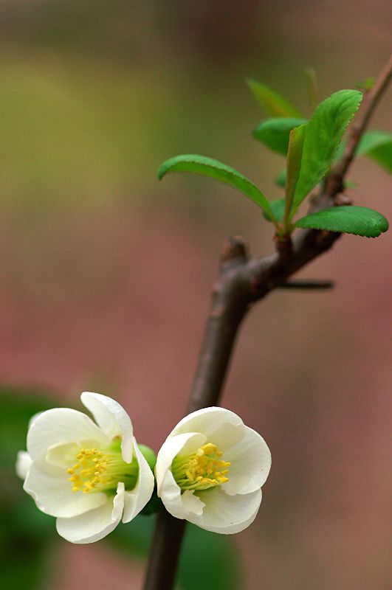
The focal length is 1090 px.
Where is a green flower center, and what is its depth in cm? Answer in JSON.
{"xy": [102, 470], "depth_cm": 30.1}
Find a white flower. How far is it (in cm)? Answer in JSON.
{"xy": [86, 468], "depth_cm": 30.6}
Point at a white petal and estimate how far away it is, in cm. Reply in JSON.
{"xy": [167, 478], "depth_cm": 27.6}
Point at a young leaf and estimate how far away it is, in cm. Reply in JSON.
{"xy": [324, 139], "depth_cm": 30.3}
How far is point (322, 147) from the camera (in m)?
0.30
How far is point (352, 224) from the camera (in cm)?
28.8
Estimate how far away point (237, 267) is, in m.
0.34
